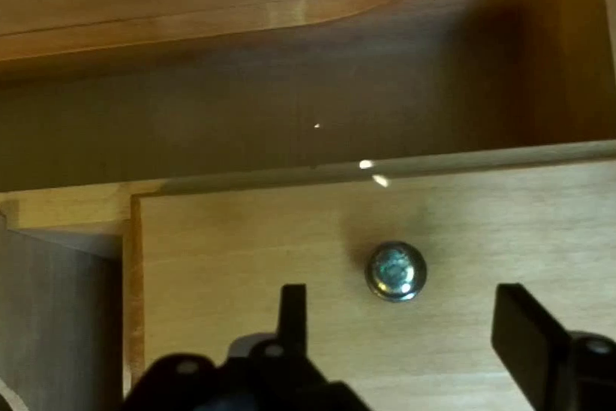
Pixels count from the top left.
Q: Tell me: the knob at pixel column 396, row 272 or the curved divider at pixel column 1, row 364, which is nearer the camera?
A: knob
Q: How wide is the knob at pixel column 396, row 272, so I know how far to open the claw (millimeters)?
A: 22
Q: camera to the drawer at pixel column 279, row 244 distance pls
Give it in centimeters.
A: 21
